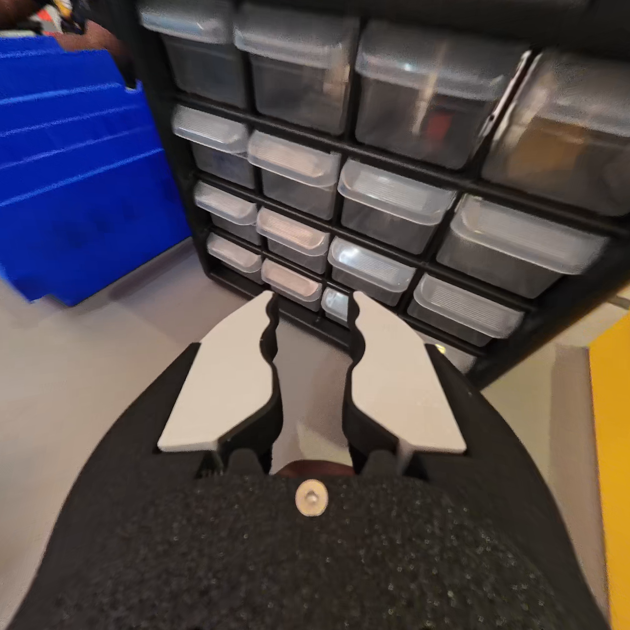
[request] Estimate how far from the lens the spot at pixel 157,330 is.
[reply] ~240 millimeters.
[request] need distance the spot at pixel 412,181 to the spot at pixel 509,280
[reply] ~70 millimeters.
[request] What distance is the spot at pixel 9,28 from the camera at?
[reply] ~701 millimeters.
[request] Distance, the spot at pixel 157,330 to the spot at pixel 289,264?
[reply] ~137 millimeters.
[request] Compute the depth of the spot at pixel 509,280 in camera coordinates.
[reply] ~135 millimeters.
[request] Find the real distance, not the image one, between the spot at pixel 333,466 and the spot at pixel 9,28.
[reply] ~1302 millimeters.
